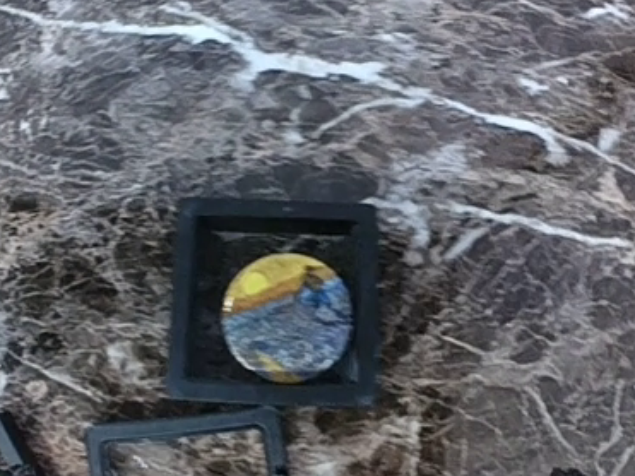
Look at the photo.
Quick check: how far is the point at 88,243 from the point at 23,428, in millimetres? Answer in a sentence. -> The estimated distance from the point at 23,428 to the point at 88,243 is 76 millimetres.
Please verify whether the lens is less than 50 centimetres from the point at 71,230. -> Yes
